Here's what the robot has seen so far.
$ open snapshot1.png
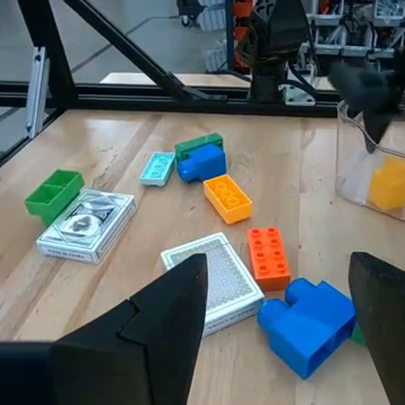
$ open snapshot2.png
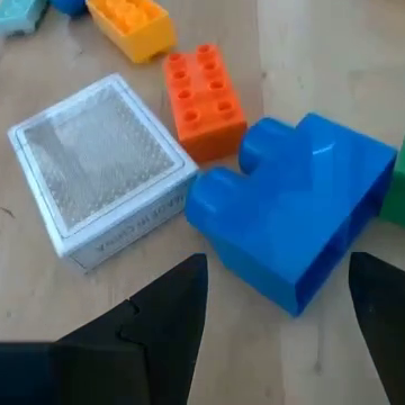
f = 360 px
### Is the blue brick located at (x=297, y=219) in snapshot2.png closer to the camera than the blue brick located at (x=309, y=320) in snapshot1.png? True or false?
True.

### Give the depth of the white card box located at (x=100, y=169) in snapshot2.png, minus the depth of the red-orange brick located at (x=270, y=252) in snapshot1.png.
-182 mm.

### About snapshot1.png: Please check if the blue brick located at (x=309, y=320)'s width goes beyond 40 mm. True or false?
True.

